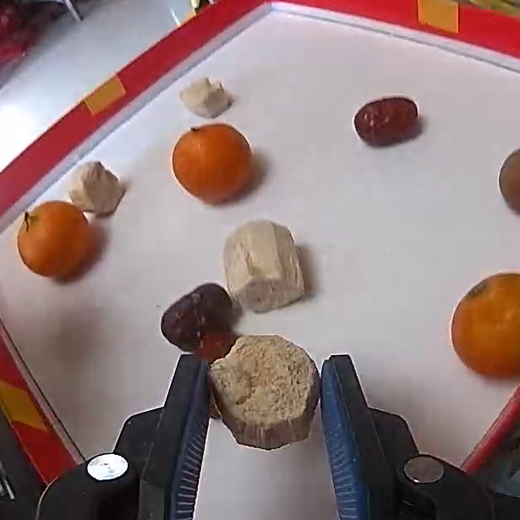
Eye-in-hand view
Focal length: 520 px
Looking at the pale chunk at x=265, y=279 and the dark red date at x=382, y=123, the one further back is the dark red date.
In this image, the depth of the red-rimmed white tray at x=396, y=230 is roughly 19 centimetres.
